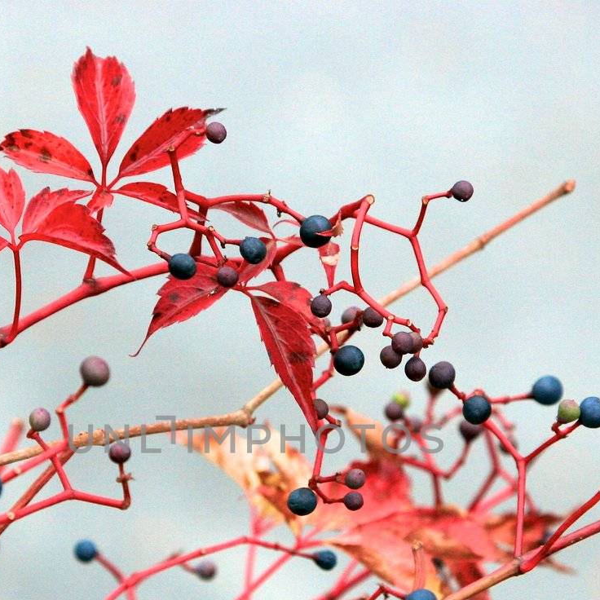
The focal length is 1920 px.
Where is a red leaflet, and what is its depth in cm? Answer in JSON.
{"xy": [288, 339], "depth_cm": 44.4}
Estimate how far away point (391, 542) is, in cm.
57.9
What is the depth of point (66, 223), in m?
0.436
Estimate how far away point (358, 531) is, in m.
0.582
